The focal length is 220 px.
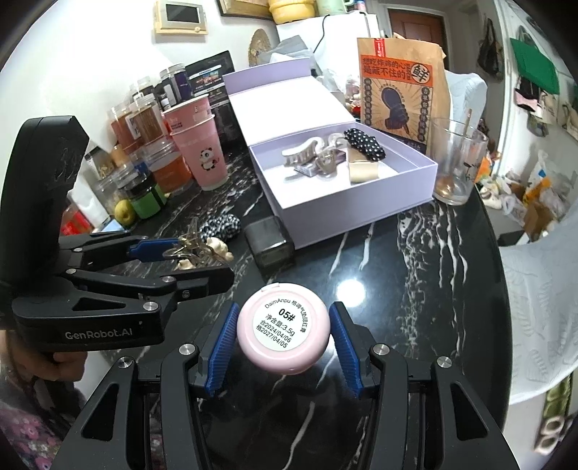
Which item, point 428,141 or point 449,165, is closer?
point 449,165

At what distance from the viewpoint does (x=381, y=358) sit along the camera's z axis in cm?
7.0

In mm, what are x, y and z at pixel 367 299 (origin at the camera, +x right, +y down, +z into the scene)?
(77, 49, 193)

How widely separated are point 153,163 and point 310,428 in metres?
0.48

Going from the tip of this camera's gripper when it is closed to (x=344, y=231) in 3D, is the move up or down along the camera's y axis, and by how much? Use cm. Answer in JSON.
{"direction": "up", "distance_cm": 5.4}

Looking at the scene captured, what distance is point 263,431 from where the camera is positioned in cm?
12.9

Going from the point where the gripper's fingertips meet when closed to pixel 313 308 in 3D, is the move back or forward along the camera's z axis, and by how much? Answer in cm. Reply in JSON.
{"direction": "back", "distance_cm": 2.2}

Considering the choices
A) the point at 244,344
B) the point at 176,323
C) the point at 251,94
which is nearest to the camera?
the point at 244,344

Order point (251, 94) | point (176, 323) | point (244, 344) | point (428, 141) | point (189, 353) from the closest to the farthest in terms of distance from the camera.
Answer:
point (189, 353) → point (244, 344) → point (176, 323) → point (428, 141) → point (251, 94)

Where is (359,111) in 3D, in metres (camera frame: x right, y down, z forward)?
(0.214, -0.389, 0.527)

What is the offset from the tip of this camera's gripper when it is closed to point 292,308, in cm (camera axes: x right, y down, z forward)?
(0.3, -0.6, -2.1)

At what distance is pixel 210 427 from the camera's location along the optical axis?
0.13 m

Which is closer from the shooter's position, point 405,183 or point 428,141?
point 405,183

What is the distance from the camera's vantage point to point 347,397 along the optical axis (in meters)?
0.14

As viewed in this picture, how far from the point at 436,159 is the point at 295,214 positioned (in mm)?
214

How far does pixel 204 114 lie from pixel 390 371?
39.5 cm

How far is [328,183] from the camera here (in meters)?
0.33

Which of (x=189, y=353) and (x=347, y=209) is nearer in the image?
(x=189, y=353)

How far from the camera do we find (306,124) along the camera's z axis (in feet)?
1.24

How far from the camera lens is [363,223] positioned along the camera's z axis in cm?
25.7

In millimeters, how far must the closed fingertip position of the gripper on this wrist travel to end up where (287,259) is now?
109

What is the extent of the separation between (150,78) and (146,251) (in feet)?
1.84

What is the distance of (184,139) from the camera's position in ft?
1.03

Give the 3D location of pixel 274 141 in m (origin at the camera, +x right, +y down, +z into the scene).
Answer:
(-0.019, -0.191, 0.371)

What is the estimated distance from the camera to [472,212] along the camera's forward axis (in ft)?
0.77

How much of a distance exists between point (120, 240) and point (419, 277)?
273 millimetres

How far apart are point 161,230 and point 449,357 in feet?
1.42
